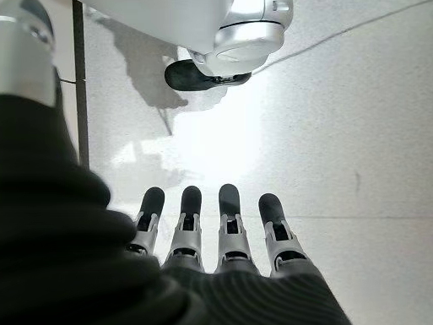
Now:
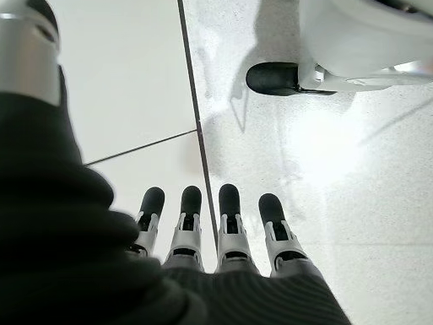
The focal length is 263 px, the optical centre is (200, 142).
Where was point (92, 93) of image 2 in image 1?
out of view
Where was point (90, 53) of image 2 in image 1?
out of view
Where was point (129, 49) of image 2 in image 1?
out of view
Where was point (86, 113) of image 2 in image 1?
out of view
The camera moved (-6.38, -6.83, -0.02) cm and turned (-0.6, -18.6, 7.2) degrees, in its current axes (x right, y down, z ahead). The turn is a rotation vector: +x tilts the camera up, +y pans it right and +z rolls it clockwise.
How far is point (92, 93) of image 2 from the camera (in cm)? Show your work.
In image 1: out of view, so can't triangulate
Estimated depth ≈ 25.6 cm
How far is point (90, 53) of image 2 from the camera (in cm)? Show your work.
In image 1: out of view, so can't triangulate
Estimated depth ≈ 25.9 cm
